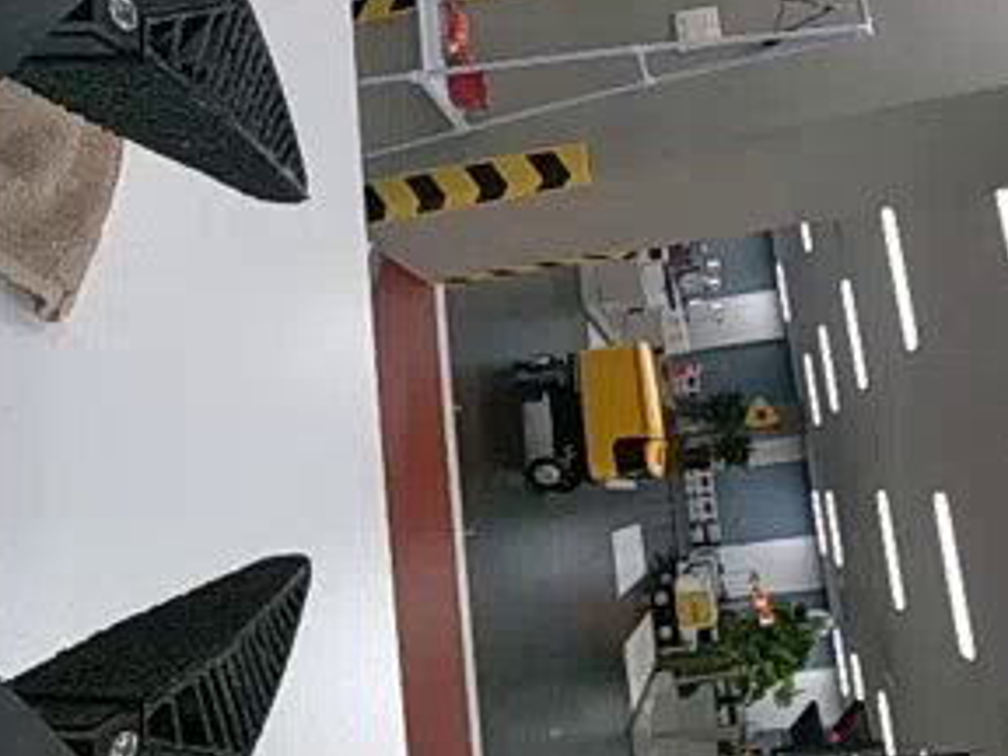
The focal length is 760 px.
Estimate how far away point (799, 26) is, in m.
2.09
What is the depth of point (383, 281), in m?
2.64
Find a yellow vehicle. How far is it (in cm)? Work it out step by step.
Location: (593, 390)
Edges: (584, 351), (600, 480)
Size in pixels = √((600 - 584)² + (480 - 351)²) = 130 px
True size ≈ 71.0 cm
Distance = focal length · true size / size in pixels = 760 · 71.0 / 130 = 415.1 cm
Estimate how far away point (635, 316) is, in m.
8.43
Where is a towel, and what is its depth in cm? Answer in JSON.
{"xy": [43, 159], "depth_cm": 30.5}
